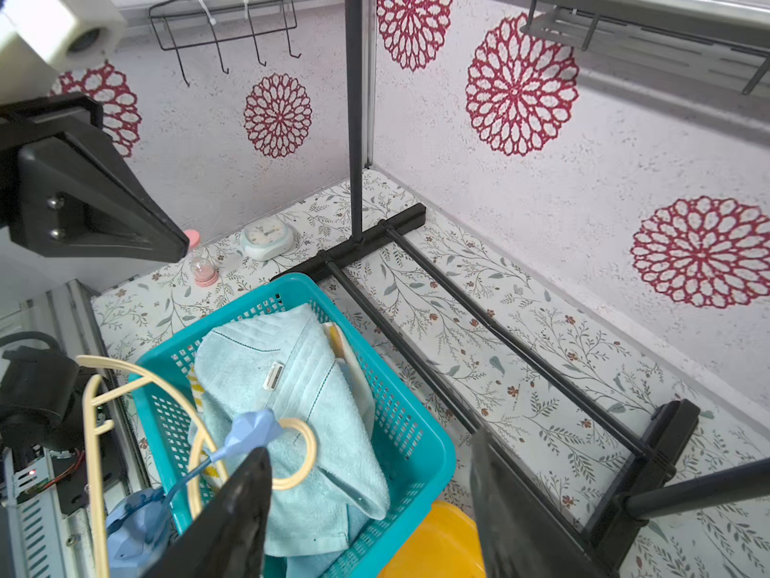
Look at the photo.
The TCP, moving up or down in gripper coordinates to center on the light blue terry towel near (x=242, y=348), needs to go 18.6 centimetres down.
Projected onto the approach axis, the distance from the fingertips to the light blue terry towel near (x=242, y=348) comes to 29.7 centimetres.
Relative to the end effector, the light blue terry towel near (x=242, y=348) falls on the left.
